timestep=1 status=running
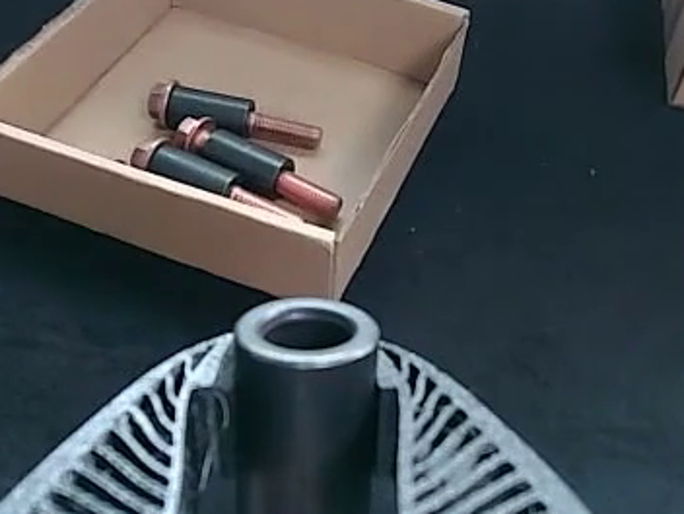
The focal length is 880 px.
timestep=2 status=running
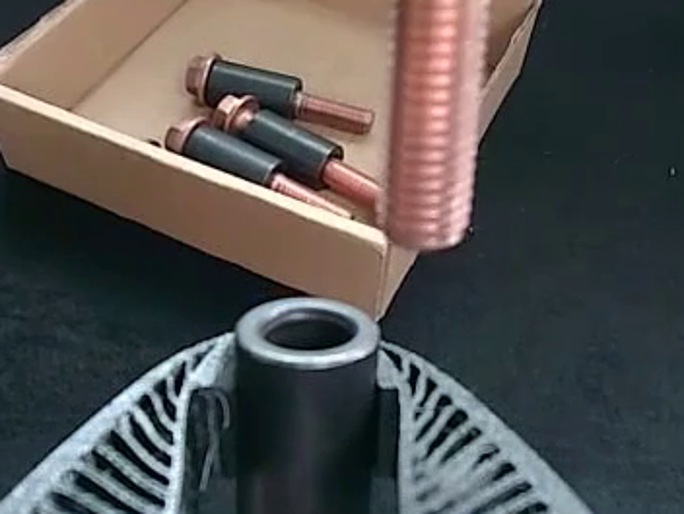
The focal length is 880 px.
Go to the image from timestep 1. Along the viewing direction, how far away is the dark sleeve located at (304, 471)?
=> 4.7 in
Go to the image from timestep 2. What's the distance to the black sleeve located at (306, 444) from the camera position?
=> 4.6 in
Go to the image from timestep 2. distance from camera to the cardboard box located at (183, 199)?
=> 11.4 in
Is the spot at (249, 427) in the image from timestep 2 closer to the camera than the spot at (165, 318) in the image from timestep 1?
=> Yep
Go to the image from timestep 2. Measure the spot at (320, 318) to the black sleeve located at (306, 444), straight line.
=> 0.7 in
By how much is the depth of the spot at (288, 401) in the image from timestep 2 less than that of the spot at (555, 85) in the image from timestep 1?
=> 12.7 in
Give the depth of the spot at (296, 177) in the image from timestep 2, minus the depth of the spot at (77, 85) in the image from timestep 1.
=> -2.4 in
